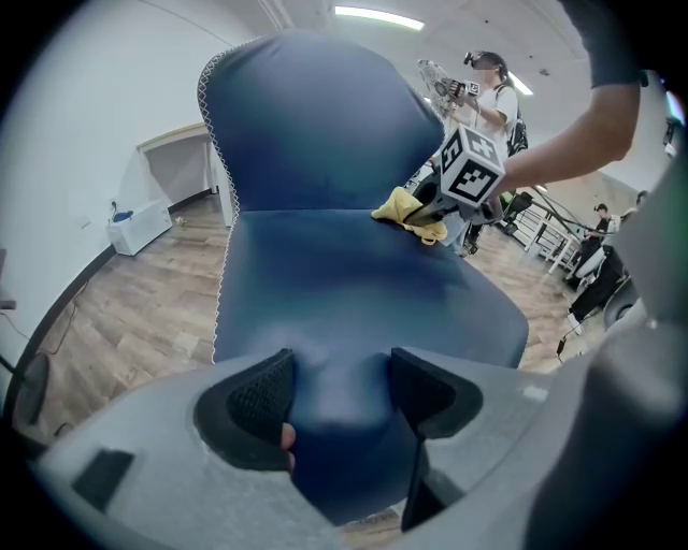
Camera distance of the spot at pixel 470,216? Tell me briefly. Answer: Relative to the camera, the spot at pixel 470,216 sits at a depth of 8.4 in.
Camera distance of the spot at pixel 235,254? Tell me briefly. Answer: Relative to the camera, the spot at pixel 235,254 sits at a depth of 6.7 in.
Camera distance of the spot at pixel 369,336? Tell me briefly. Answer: Relative to the camera, the spot at pixel 369,336 sits at a depth of 4.9 in.
